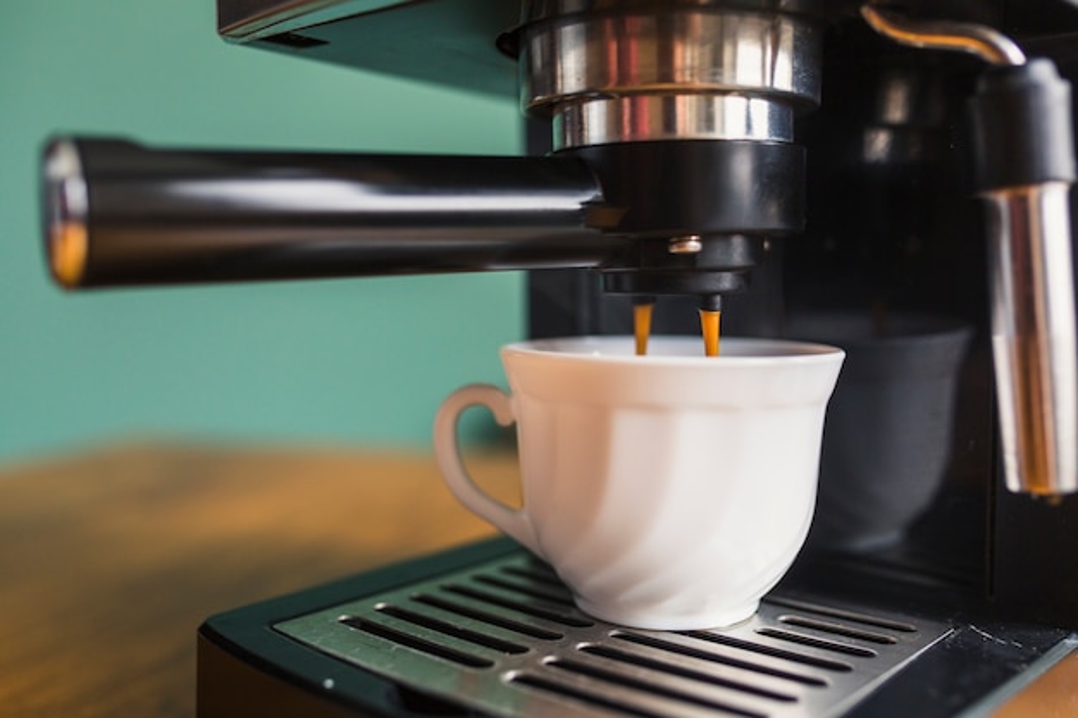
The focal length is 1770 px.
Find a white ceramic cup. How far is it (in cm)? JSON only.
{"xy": [658, 469], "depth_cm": 40.6}
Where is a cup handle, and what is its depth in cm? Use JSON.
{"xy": [458, 469], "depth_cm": 46.5}
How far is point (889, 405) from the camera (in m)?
0.47
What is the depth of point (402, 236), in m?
0.36
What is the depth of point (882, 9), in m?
0.39
